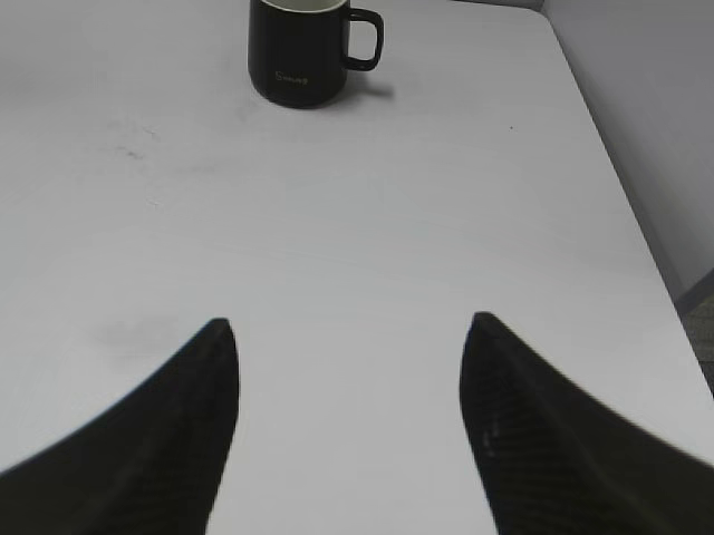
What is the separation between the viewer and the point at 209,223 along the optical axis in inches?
15.56

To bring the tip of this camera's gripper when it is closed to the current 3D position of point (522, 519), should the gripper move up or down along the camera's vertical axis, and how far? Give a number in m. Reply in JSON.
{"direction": "down", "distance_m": 0.018}

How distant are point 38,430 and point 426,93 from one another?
407 mm

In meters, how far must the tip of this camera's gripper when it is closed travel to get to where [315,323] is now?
0.240

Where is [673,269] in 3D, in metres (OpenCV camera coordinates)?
(0.250, 0.017, 0.439)

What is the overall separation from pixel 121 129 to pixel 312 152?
0.502ft

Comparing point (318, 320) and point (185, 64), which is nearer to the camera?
point (318, 320)

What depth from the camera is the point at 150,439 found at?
7.4 centimetres

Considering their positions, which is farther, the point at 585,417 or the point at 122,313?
the point at 122,313

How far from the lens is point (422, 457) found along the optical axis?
316 mm

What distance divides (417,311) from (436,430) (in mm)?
81

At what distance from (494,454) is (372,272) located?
0.288m

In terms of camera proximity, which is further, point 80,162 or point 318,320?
point 80,162

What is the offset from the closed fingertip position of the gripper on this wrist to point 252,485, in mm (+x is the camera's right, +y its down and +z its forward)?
(-56, 102, 174)

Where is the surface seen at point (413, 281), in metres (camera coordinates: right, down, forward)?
(0.038, 0.024, 0.388)

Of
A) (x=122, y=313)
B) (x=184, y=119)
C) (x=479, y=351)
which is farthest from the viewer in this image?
(x=184, y=119)

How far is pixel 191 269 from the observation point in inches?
14.59

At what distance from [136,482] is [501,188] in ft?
1.384

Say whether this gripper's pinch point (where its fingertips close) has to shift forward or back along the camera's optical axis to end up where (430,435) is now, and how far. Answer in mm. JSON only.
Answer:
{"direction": "forward", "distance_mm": 203}

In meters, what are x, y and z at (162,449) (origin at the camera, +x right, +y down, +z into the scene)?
(-0.027, 0.027, 0.075)

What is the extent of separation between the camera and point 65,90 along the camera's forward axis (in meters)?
0.461

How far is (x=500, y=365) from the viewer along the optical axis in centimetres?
9.7

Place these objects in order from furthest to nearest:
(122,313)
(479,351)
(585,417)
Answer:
(122,313)
(479,351)
(585,417)

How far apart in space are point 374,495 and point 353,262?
15.5 centimetres

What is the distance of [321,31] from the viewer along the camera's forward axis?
43.4 centimetres

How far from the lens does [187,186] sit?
1.356ft

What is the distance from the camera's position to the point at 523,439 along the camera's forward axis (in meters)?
0.087
